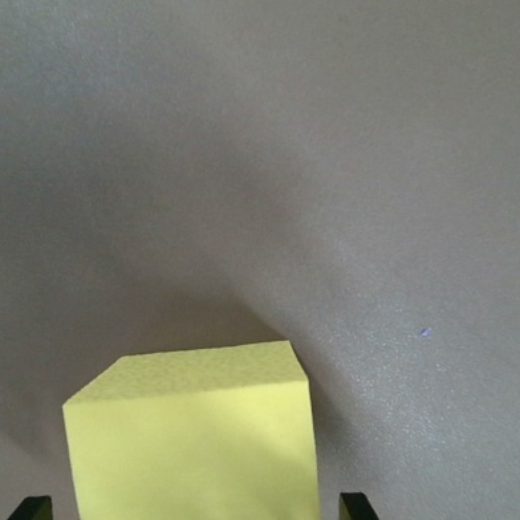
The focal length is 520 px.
In the gripper's own frame, the yellow block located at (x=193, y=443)'s up/down displacement from the approach line is 3.5 centimetres up.
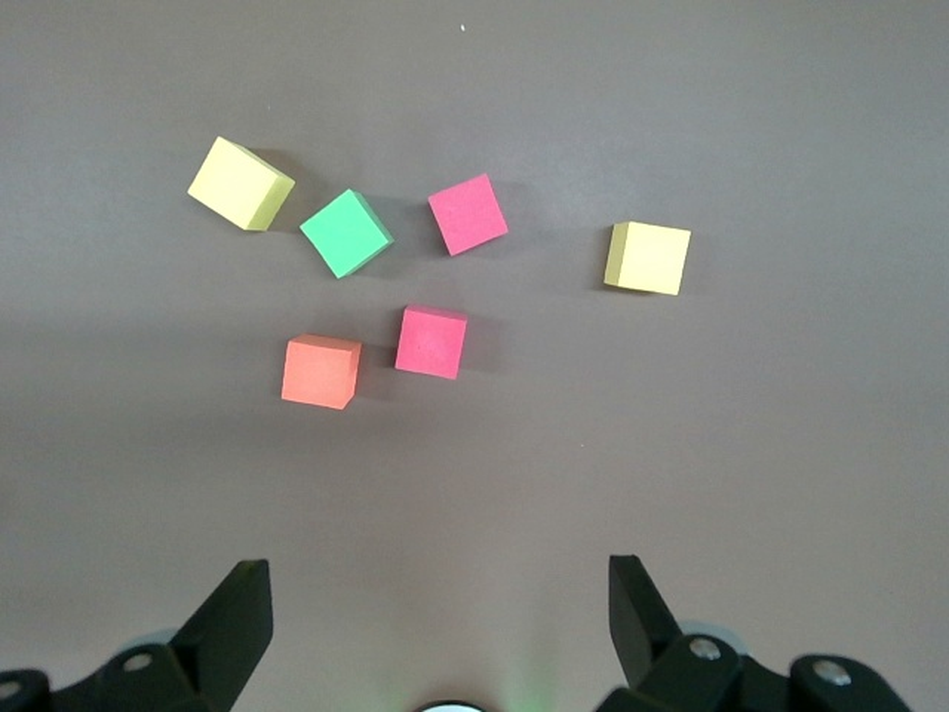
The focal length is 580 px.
In the gripper's own frame, the orange block's up/down displacement from the approach line is 0.4 centimetres up.
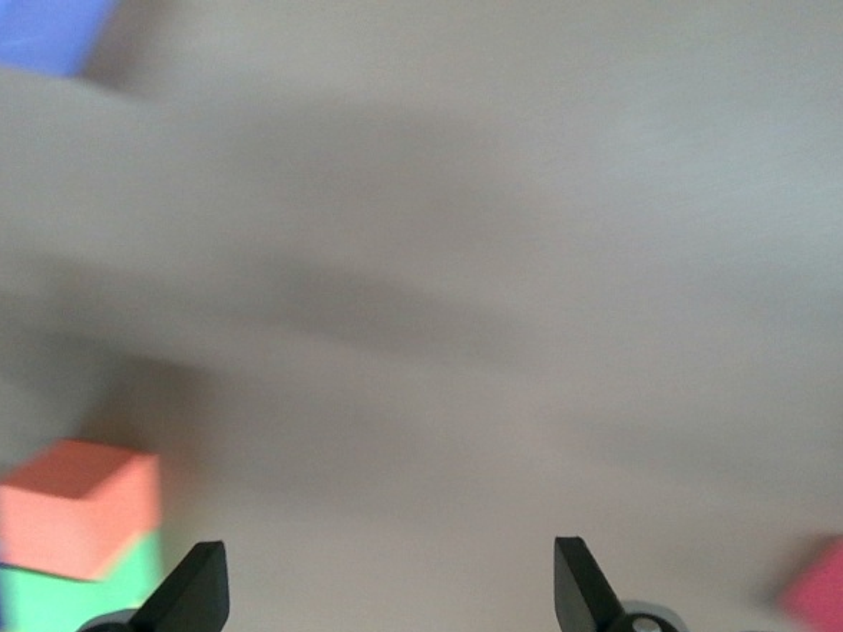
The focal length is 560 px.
In the gripper's own frame, the red block located at (x=836, y=598)'s up/down displacement from the approach line is 9.8 centimetres down.
